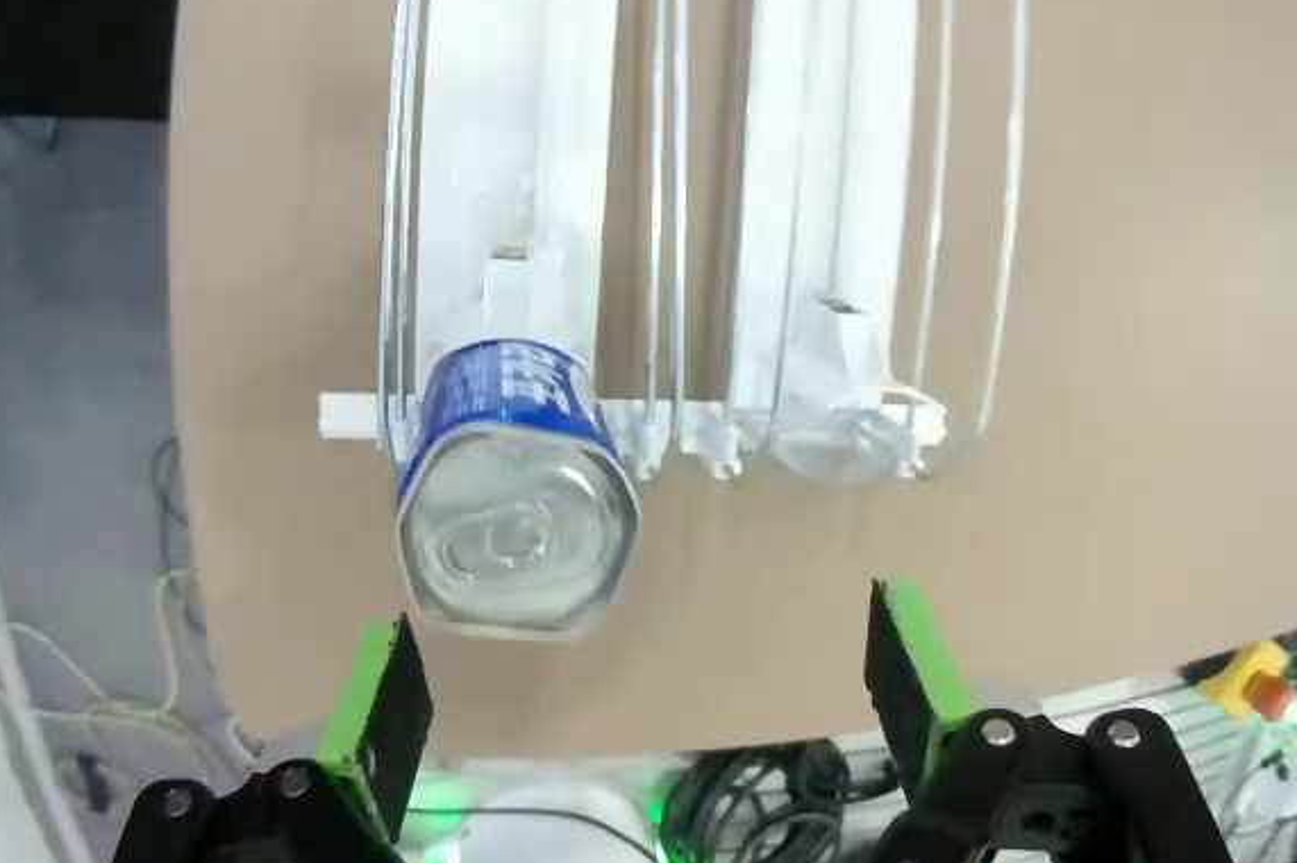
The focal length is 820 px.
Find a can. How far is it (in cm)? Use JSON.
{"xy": [519, 521], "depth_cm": 16.6}
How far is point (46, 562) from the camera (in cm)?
118.1
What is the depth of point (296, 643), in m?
0.32
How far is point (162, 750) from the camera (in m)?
1.29
